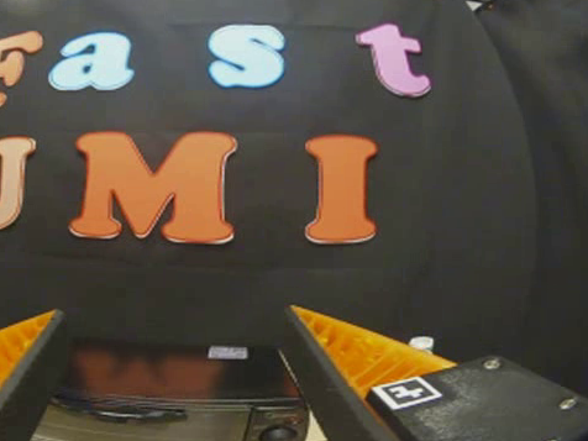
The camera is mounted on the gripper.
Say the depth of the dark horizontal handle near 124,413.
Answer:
35.2 cm
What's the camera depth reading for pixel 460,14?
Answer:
94.5 cm
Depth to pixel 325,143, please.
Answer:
91.5 cm
